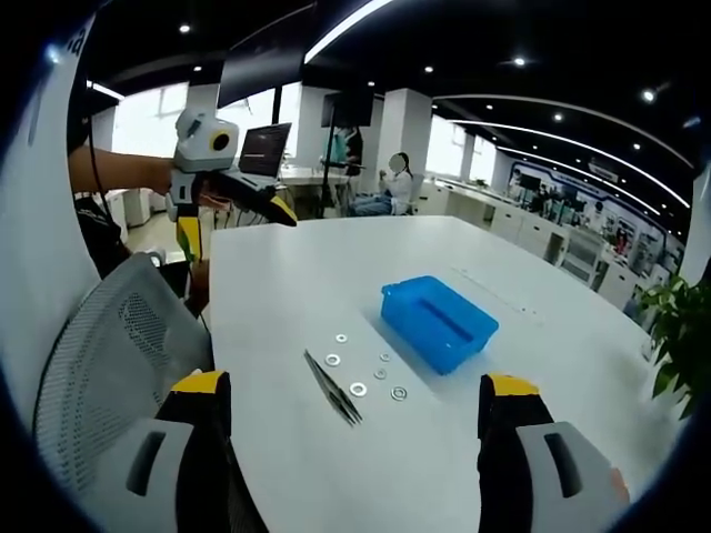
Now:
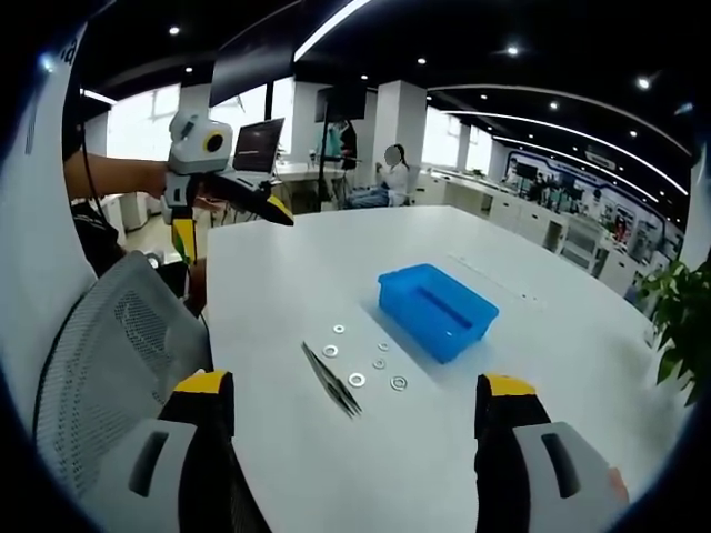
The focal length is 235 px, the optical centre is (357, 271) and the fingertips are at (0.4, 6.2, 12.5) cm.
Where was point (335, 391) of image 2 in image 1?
[337, 399]
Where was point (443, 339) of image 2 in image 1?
[444, 351]
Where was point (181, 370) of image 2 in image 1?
[180, 371]
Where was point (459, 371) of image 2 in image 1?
[458, 383]
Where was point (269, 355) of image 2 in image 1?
[270, 362]
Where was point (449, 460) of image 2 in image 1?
[448, 468]
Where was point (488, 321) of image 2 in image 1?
[488, 334]
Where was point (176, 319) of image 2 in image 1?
[176, 320]
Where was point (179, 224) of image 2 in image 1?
[184, 222]
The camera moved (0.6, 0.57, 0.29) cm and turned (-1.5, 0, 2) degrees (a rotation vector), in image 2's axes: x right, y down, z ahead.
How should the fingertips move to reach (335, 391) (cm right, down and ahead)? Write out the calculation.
Same point in image 1: (337, 399)
Lens distortion: too large to triangulate
Estimated depth ≈ 23.9 cm
Right of the camera ≈ -2.5 cm
Down from the camera ≈ 13.5 cm
From the fingertips = (right, down, depth) − fingertips = (-2.5, 13.5, 23.9) − (0.4, 6.2, 12.5) = (-2.9, 7.3, 11.4) cm
If I closed now, would that point be between the fingertips? no
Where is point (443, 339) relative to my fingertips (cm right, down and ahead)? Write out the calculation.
Same point in image 1: (444, 351)
Lens distortion: small
With the camera's turn undone = (444, 351) rotated by (1.5, 0, -2) degrees = (446, 341)
Shift in x = 446 − 443 = 3 px, too small to triangulate
Estimated depth ≈ 27.4 cm
Right of the camera ≈ 10.8 cm
Down from the camera ≈ 8.5 cm
From the fingertips = (right, down, depth) − fingertips = (10.8, 8.5, 27.4) − (0.4, 6.2, 12.5) = (10.4, 2.3, 14.9) cm
If I closed now, would that point be between the fingertips? no
